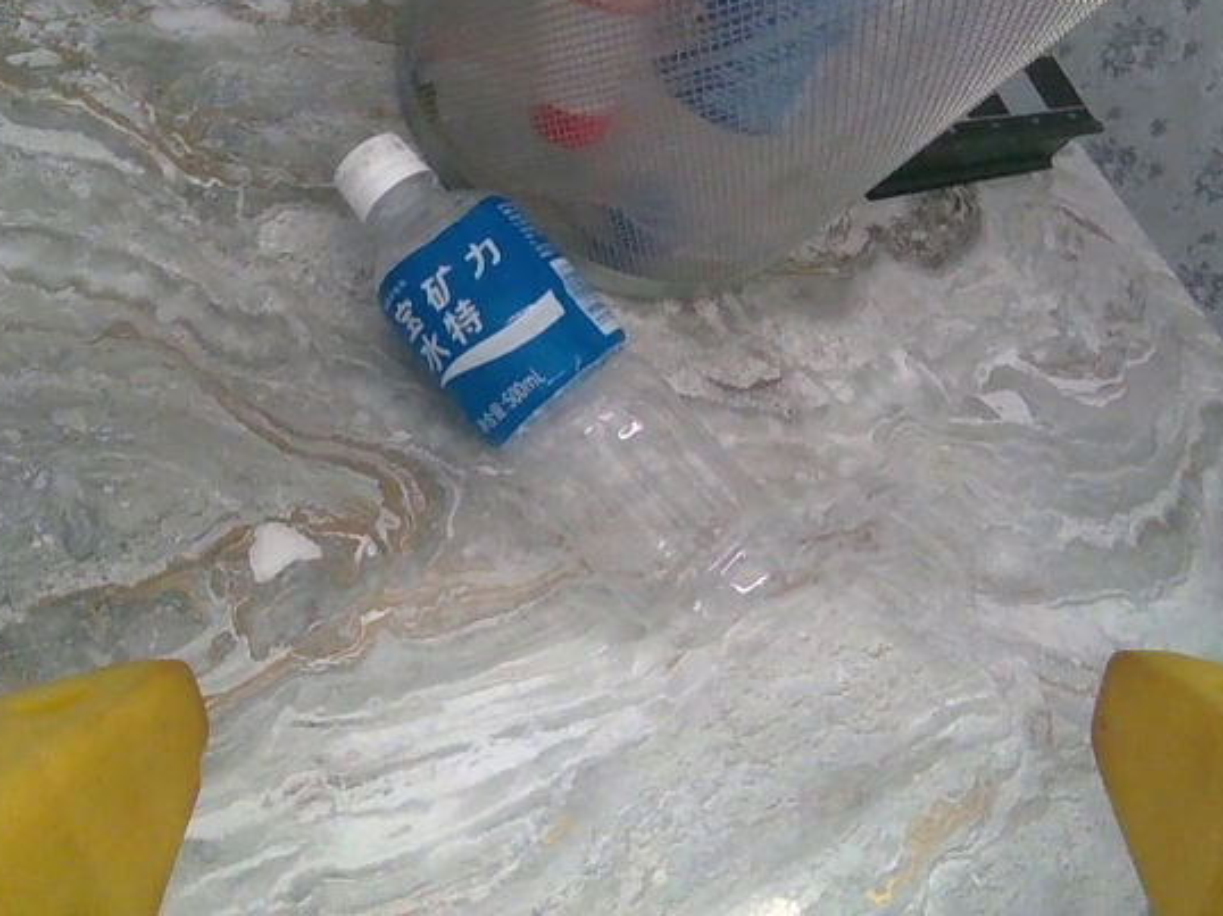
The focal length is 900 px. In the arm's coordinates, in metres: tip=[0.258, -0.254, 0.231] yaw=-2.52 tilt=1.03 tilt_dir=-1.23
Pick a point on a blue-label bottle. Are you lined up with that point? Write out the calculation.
Blue-label bottle: pixel (503, 321)
Spot straight below the gripper: (336, 815)
Offset right in the picture ≈ 0.020 m
Offset up in the picture ≈ 0.143 m
Picture right, in the arm's axes = (cos(yaw), sin(yaw)) = (cos(-2.52), sin(-2.52)) = (-0.813, -0.582)
Picture up, in the arm's axes = (-sin(yaw), cos(yaw)) = (0.582, -0.813)
Move = offset right × picture right + offset up × picture up = 0.020 × (-0.813, -0.582) + 0.143 × (0.582, -0.813) = (0.067, -0.128) m
New position = tip + move = (0.258, -0.254) + (0.067, -0.128) = (0.325, -0.382) m
Length of the move = √(0.067² + (-0.128)²) = 0.144 m
Lined up (within 0.02 m)? 0.144 ≥ 0.02, so no
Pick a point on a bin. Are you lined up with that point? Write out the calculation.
Bin: pixel (803, 53)
Spot straight below the gripper: (336, 815)
Offset right in the picture ≈ 0.076 m
Offset up in the picture ≈ 0.193 m
Picture right, in the arm's axes = (cos(yaw), sin(yaw)) = (cos(-2.52), sin(-2.52)) = (-0.813, -0.582)
Picture up, in the arm's axes = (-sin(yaw), cos(yaw)) = (0.582, -0.813)
Move = offset right × picture right + offset up × picture up = 0.076 × (-0.813, -0.582) + 0.193 × (0.582, -0.813) = (0.051, -0.201) m
New position = tip + move = (0.258, -0.254) + (0.051, -0.201) = (0.309, -0.455) m
Length of the move = √(0.051² + (-0.201)²) = 0.207 m
Lined up (within 0.02 m)? 0.207 ≥ 0.02, so no
